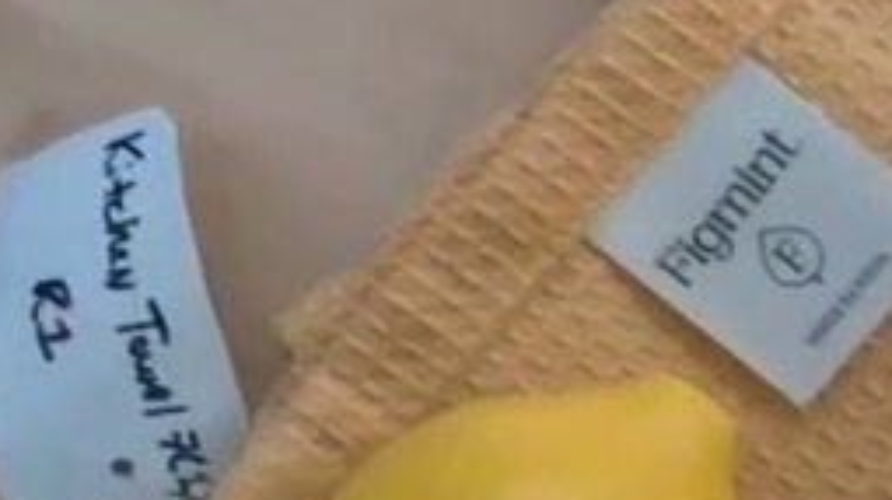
Which way sideways should the paper tag seen at <767, 225> move so that it sits halfway across the photo horizontally?

left

Quick check: is the paper tag seen at <767, 225> less than 50 millimetres wide? Return a boolean.

true

